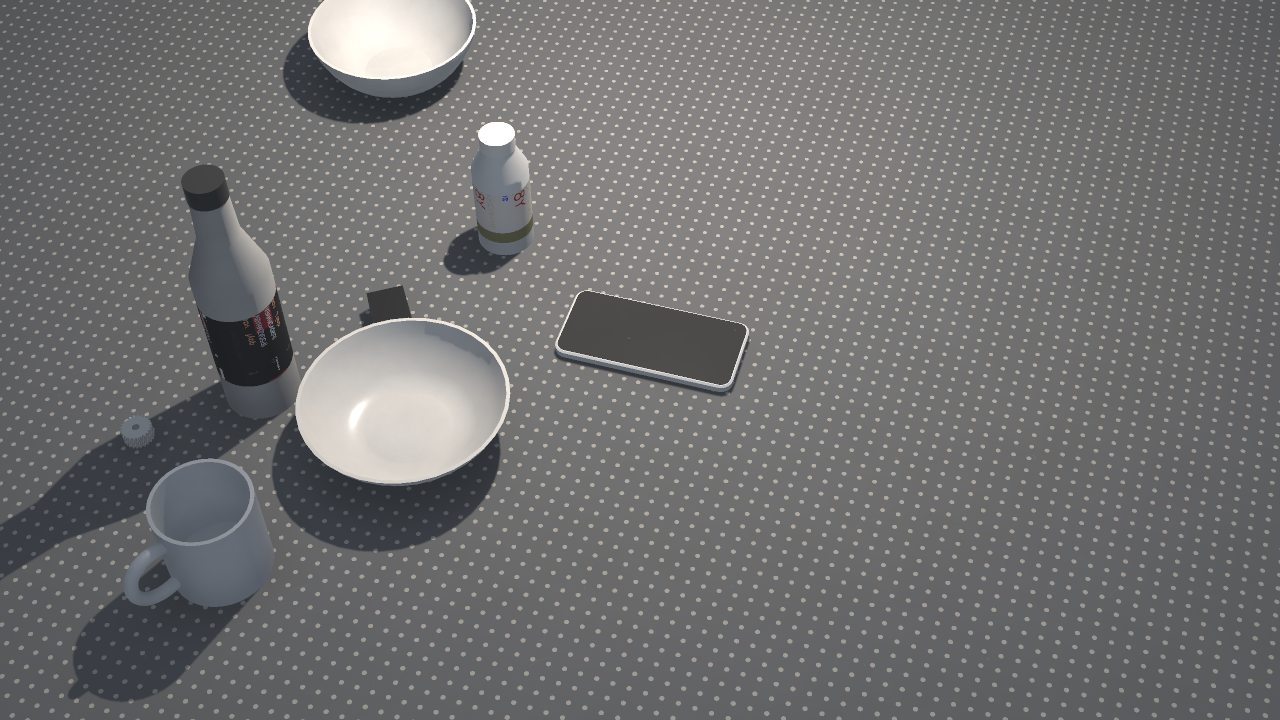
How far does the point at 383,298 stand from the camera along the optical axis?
1.339 metres

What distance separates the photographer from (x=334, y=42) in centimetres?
154.8

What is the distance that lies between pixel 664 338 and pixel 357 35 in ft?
1.598

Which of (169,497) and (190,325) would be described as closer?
(169,497)

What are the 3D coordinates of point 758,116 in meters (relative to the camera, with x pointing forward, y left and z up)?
(1.513, -0.111, 0.229)

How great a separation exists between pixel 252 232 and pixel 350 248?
0.091m

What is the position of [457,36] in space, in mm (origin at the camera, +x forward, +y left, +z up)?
(1555, 176, 312)

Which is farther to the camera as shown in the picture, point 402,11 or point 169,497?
point 402,11

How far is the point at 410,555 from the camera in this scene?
3.922 feet

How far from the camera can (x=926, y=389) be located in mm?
1296

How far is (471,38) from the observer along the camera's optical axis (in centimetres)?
150.3

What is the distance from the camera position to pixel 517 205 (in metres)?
1.358

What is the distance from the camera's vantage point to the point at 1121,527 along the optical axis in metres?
1.207

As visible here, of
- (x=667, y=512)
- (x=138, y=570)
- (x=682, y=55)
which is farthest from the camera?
(x=682, y=55)

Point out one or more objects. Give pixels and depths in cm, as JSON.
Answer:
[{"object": "bowl", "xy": [402, 401], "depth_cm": 128.6}]

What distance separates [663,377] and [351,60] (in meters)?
0.496

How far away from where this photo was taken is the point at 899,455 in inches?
49.32

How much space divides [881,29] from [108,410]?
819 mm
